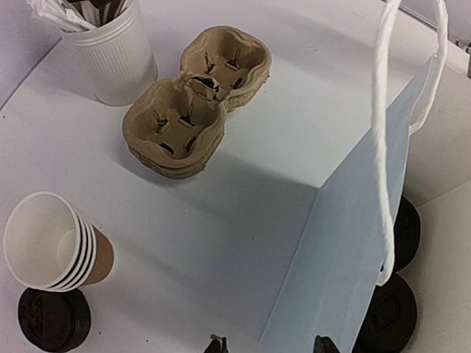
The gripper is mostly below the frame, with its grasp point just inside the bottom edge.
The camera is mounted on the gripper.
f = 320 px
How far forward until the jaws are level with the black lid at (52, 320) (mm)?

124 mm

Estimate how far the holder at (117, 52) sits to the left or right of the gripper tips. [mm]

left by 188 mm

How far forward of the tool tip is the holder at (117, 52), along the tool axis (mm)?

295 mm

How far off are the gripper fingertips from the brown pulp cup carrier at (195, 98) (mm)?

319 mm

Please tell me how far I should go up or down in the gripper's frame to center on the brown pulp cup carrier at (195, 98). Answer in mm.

up by 34 mm

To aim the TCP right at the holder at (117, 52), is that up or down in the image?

up

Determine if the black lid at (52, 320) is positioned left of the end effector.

yes

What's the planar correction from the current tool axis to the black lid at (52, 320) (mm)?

left by 254 mm; down by 166 mm

